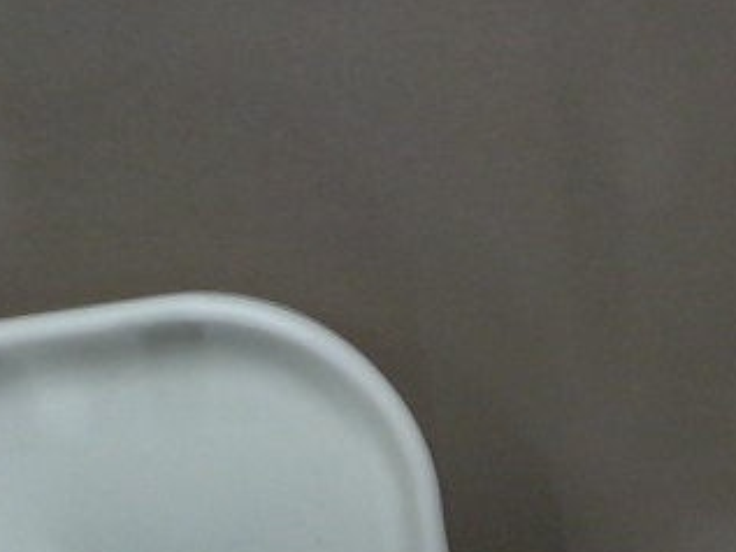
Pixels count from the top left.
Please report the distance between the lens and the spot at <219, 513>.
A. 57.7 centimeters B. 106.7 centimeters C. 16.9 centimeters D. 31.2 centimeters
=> C.
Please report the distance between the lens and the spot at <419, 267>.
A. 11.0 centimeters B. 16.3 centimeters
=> B.
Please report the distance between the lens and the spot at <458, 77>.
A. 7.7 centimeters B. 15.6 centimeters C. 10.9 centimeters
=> B.
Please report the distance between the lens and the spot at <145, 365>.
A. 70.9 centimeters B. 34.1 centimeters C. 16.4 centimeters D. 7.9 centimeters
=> C.
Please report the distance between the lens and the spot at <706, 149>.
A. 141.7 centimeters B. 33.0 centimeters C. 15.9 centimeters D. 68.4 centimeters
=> C.
